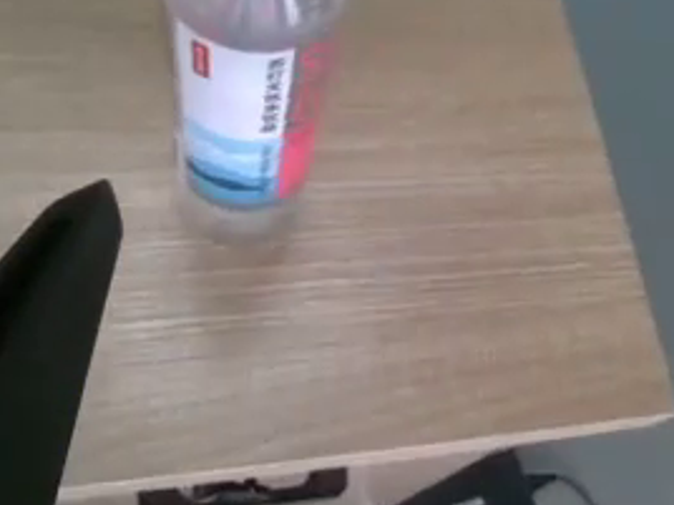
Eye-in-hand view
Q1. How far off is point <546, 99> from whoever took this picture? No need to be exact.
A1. about 44 cm

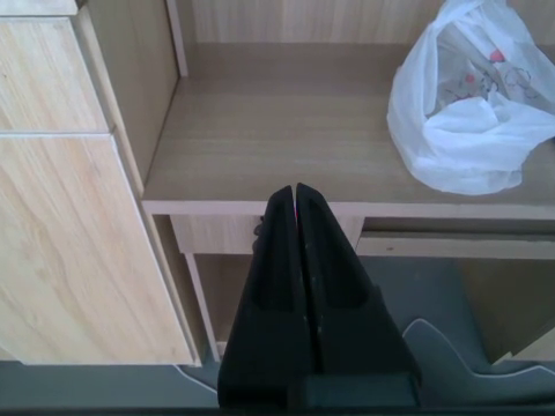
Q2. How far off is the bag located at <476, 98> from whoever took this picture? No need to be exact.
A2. about 48 cm

